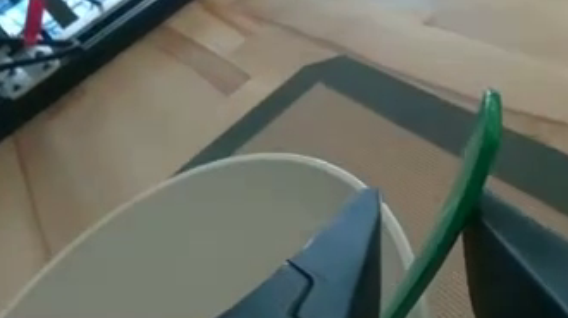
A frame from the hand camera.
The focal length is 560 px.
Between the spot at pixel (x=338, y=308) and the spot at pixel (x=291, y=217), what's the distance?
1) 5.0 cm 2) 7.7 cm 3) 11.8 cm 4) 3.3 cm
3)
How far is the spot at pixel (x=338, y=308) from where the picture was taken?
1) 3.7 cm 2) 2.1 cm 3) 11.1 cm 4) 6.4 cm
4)
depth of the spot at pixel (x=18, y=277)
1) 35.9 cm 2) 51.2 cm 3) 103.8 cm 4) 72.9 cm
1)
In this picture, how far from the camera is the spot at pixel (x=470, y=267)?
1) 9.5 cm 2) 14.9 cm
1)
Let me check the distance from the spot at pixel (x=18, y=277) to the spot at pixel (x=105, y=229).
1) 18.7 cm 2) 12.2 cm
1)
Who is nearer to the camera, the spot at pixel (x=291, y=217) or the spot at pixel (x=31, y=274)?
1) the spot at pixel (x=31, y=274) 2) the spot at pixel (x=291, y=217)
2)
